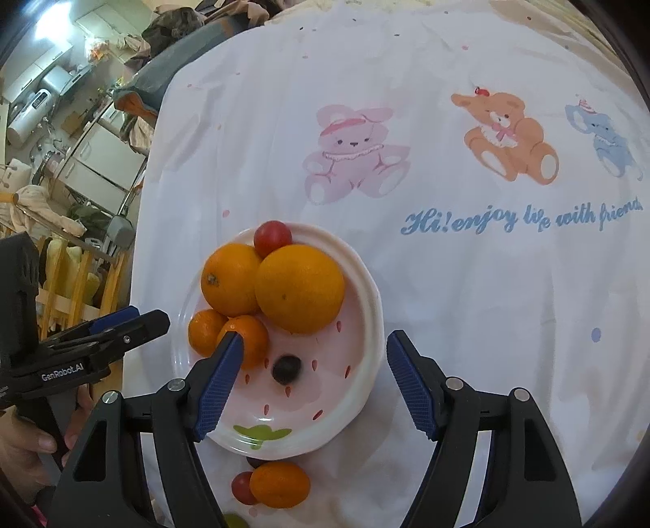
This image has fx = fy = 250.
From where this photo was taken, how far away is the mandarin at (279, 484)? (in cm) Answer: 12.7
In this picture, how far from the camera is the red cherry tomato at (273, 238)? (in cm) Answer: 19.1
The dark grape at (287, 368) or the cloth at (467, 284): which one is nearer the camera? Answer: cloth
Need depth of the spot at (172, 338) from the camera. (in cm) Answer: 21.5
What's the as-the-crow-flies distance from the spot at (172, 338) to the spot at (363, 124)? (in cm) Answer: 30.1
